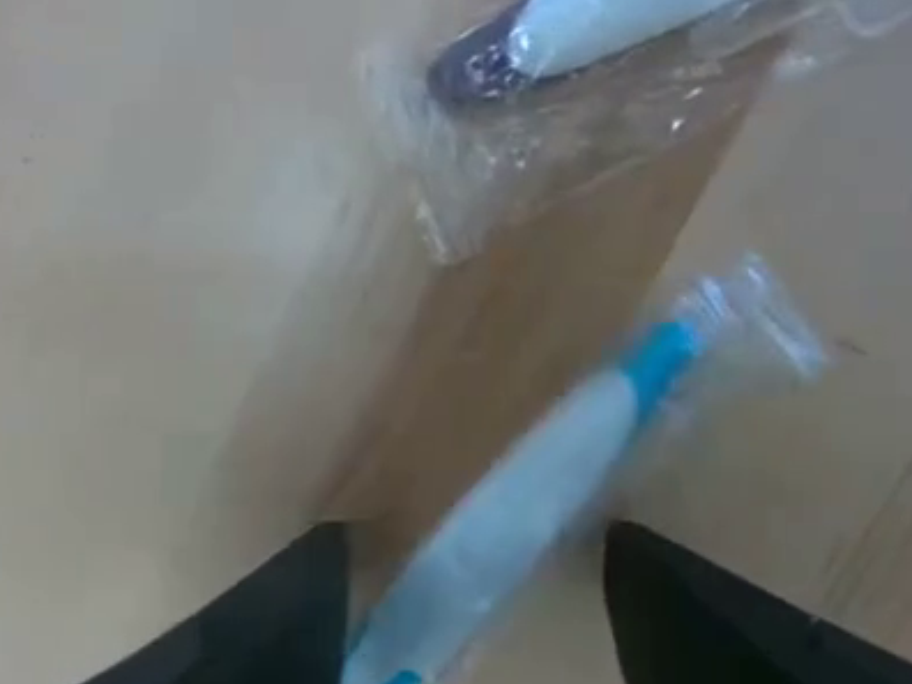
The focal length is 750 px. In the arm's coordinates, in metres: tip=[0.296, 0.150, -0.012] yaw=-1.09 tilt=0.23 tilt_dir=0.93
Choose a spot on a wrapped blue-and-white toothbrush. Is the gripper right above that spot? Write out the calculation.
Wrapped blue-and-white toothbrush: at (521, 510)
Spot straight below the gripper: (490, 542)
Error right in the picture ≈ 0.005 m
Error up in the picture ≈ 0.007 m
Picture right, in the arm's axes = (cos(yaw), sin(yaw)) = (cos(-1.09), sin(-1.09)) = (0.462, -0.887)
Picture up, in the arm's axes = (-sin(yaw), cos(yaw)) = (0.887, 0.462)
Move = error right × picture right + error up × picture up = 0.005 × (0.462, -0.887) + 0.007 × (0.887, 0.462) = (0.009, -0.001) m
New position = tip + move = (0.296, 0.150) + (0.009, -0.001) = (0.305, 0.149) m
Distance to move = √(0.009² + (-0.001)²) = 0.009 m
Lined up (within 0.02 m)? 0.009 < 0.02, so yes
